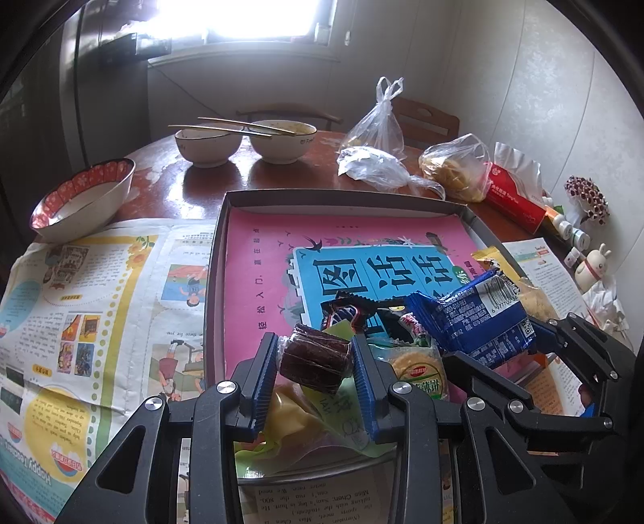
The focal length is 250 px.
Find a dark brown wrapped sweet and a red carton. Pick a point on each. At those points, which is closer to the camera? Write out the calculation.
Dark brown wrapped sweet: pixel (314, 361), depth ≈ 10.2 cm
Red carton: pixel (515, 202), depth ≈ 38.2 cm
Comparison: 10.2 < 38.2
Closer: dark brown wrapped sweet
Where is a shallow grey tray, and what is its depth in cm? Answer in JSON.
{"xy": [213, 258], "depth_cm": 16.0}
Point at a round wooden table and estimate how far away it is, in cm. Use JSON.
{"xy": [209, 190], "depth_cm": 29.4}
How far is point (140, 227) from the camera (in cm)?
22.1
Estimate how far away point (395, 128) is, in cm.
39.1
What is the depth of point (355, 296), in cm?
16.6
